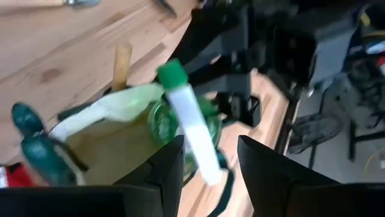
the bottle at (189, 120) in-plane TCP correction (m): left by 0.014 and up by 0.008
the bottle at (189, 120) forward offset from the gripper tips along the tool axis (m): 0.012
